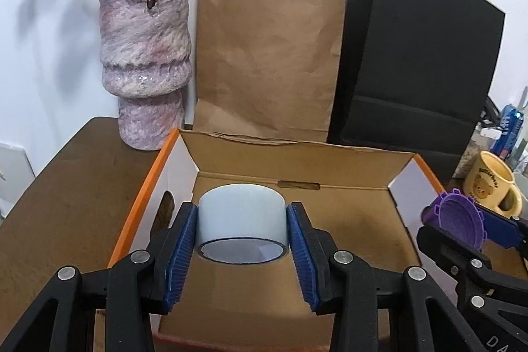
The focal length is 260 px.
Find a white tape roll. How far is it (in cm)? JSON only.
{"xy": [241, 224], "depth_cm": 9.6}
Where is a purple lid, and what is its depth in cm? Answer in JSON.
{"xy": [456, 212], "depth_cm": 12.2}
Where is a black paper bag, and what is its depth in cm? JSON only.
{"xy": [421, 40], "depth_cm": 24.8}
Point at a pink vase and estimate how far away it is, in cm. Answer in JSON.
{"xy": [146, 45], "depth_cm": 27.2}
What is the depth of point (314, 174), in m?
0.324
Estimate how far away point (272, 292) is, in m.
0.204
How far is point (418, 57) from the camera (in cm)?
26.0
